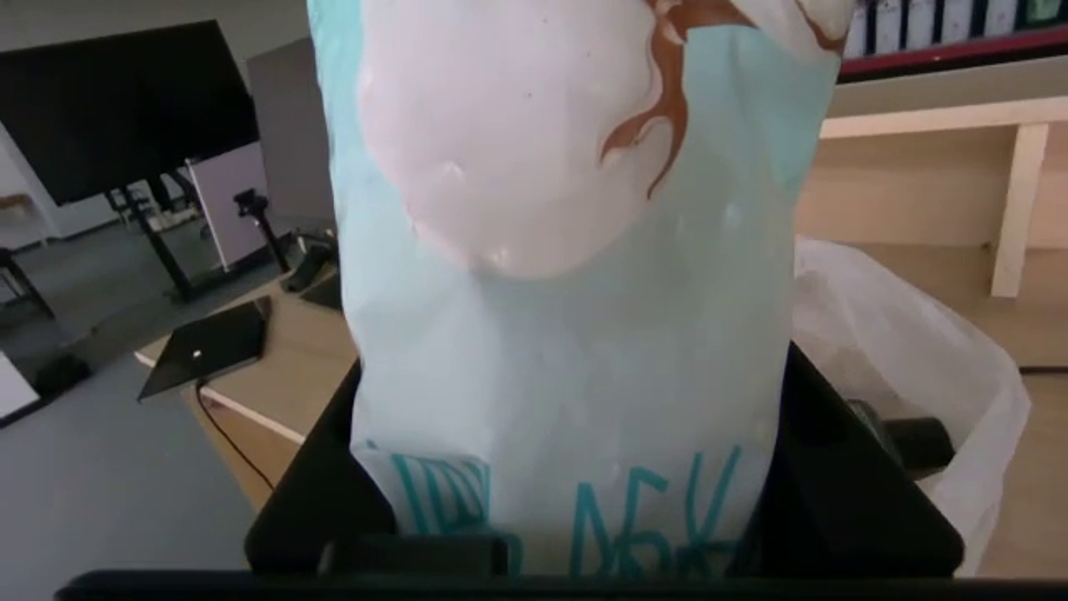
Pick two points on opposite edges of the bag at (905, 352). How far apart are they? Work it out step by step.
Actual span ~ 17.4 cm
Opposite edges: (829, 242), (1002, 492)
Span in the image = sqrt((1002 - 829)**2 + (492 - 242)**2) = 304 px
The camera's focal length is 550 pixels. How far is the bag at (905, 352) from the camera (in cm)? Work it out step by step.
Distance = focal length * actual span / span in the image = 550 * 17.4 / 304 = 31.5 cm
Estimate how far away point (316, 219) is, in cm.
82.0
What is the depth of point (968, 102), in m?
0.423
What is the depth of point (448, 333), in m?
0.065
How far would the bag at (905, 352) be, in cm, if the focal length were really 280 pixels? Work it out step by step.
Distance = focal length * actual span / span in the image = 280 * 17.4 / 304 = 16.0 cm
